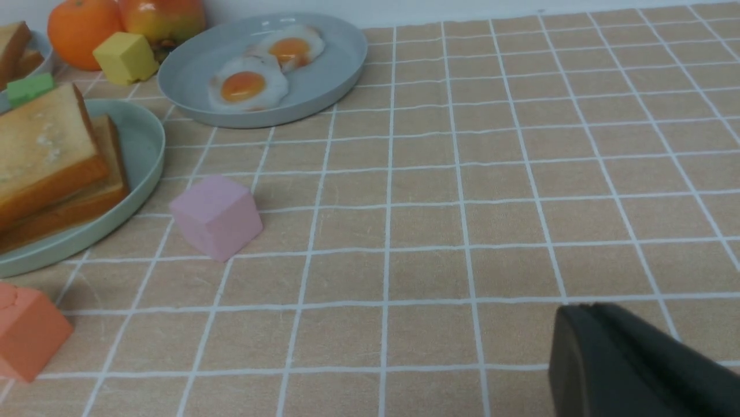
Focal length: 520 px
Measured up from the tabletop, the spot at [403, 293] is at 0mm.
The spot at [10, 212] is 35mm above the tabletop.
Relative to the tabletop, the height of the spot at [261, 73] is 18mm.
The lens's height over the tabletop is 230mm.
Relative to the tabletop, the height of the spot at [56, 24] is 52mm.
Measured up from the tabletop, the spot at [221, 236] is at 19mm.
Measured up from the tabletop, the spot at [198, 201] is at 34mm.
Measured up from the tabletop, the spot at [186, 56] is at 20mm.
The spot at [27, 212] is 30mm above the tabletop.
